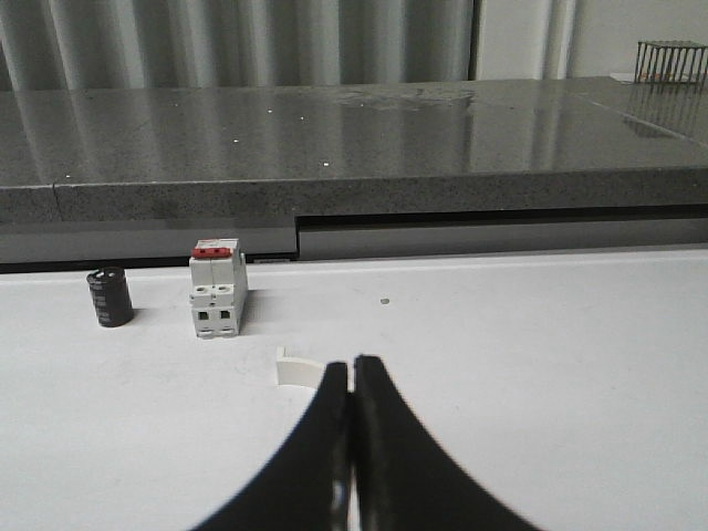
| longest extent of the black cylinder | 54 millimetres. |
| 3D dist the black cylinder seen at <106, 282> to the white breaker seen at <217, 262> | 96 millimetres. |
